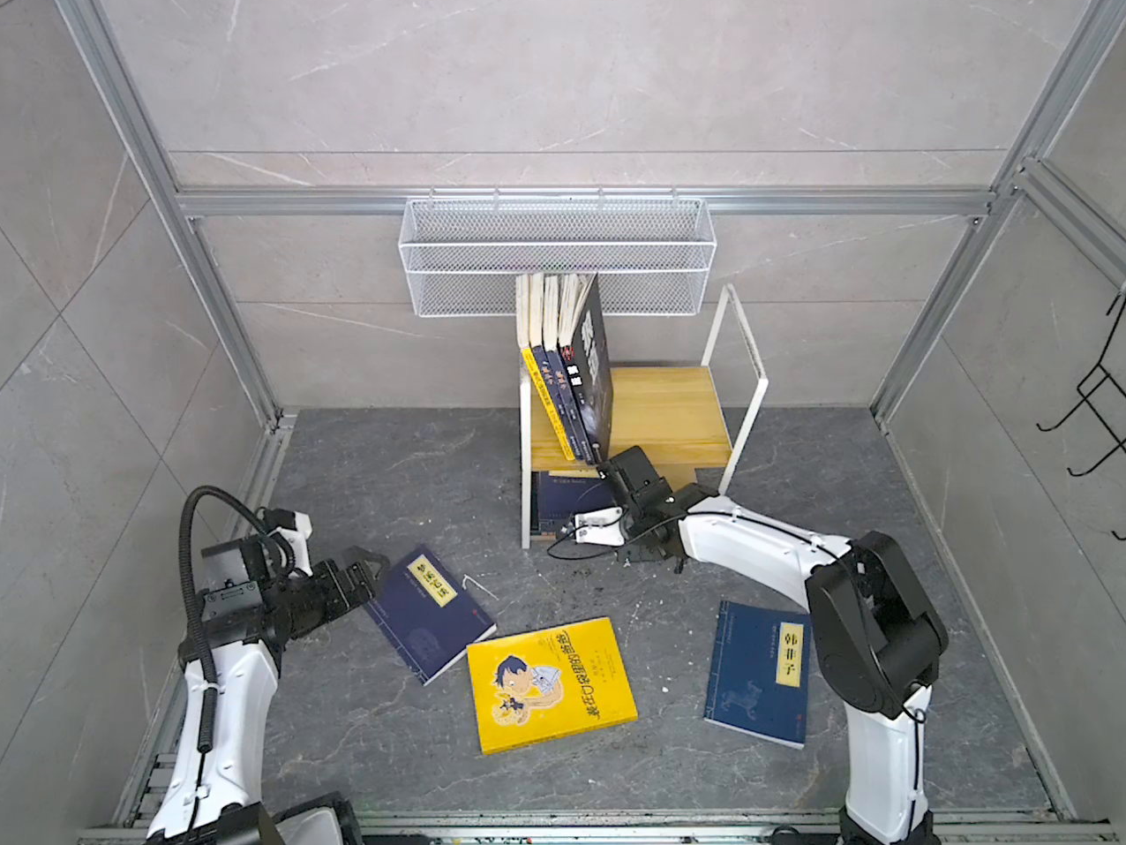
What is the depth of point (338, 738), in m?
0.852
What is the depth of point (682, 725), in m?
0.862
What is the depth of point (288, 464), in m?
1.160
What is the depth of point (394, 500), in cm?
110.4
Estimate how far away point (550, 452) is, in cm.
88.6
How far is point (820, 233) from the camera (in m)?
1.002
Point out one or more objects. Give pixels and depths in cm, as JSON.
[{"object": "black book white characters", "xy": [584, 352], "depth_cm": 80.2}, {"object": "yellow cartoon book", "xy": [529, 690], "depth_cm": 87.4}, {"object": "yellow book on shelf", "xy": [522, 287], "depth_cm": 80.2}, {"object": "white wire mesh basket", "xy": [449, 257], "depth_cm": 91.3}]
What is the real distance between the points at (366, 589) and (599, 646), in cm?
34.8
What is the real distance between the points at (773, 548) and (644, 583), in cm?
42.0
